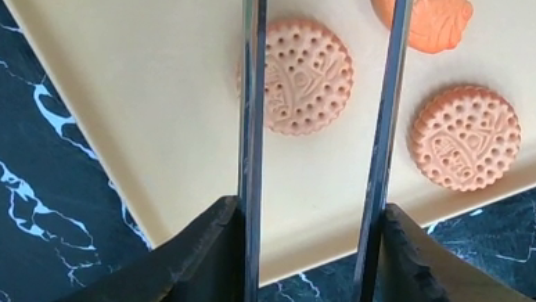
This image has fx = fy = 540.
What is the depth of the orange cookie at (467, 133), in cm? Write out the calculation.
Real size ≈ 4.8 cm
Opposite edges: (441, 186), (490, 90)
Size in pixels = √((490 − 441)² + (186 − 90)²) = 108 px
Distance from the camera = focal length × real size ÷ size in pixels = 540 × 4.8 ÷ 108 = 24.0 cm
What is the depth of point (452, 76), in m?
0.235
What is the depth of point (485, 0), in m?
0.224
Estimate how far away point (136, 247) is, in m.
0.259
